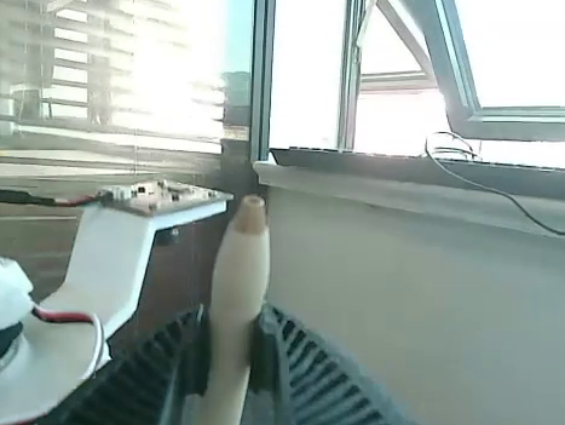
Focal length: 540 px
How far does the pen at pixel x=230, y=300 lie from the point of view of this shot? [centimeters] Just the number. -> 11.9
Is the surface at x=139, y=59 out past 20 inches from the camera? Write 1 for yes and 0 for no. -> 1
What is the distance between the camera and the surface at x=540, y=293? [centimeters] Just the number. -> 49.8
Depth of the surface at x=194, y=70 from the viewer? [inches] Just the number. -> 30.9
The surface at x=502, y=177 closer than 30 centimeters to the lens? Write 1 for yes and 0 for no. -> 0
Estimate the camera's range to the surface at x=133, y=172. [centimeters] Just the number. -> 74.3
